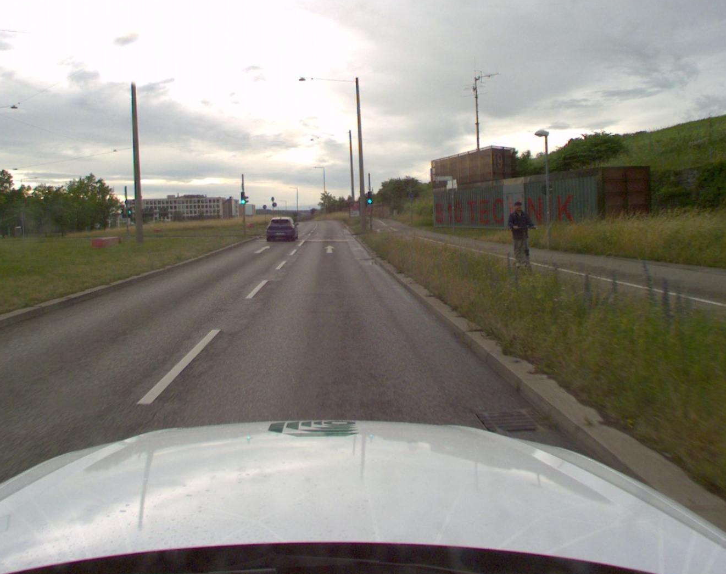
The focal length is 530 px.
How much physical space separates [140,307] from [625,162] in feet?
99.8

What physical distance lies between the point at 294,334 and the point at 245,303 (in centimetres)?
259

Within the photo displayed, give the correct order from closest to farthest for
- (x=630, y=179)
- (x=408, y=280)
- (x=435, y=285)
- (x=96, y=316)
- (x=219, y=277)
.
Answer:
(x=96, y=316), (x=435, y=285), (x=408, y=280), (x=219, y=277), (x=630, y=179)

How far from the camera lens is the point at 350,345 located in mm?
6528

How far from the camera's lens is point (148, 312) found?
8.40m

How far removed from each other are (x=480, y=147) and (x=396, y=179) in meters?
34.6

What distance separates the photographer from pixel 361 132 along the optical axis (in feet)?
133

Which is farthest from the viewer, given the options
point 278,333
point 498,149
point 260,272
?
point 498,149

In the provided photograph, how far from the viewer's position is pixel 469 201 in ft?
123

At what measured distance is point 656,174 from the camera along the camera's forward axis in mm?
28272

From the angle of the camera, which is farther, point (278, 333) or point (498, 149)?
point (498, 149)

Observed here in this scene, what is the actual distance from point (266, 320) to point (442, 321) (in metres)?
2.57

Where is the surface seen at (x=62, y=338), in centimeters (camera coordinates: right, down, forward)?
(-387, 66, 658)

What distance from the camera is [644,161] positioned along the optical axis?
31.1 meters

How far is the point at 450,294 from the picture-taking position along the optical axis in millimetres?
9045

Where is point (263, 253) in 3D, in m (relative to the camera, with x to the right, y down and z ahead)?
(-4.17, -1.36, 21.66)

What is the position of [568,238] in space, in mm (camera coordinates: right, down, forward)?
(6579, -1639, 18146)

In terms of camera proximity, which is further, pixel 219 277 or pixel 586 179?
pixel 586 179

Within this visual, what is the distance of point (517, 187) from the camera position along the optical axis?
3196cm

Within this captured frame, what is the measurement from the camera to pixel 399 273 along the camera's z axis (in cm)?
1364

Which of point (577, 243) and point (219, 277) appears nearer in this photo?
point (219, 277)

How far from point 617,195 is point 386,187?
151 ft

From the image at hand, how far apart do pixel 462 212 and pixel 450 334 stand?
32507 millimetres
